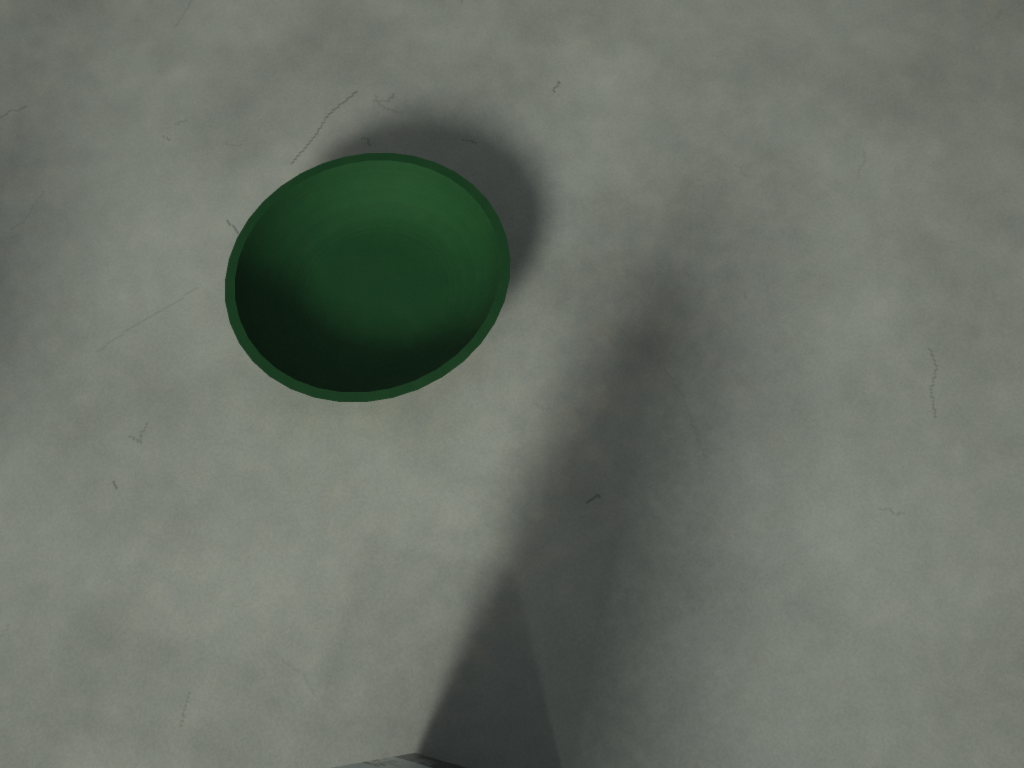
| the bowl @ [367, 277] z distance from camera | 26 cm |
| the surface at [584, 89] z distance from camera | 29 cm |
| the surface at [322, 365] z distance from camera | 25 cm |
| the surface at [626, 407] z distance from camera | 24 cm |
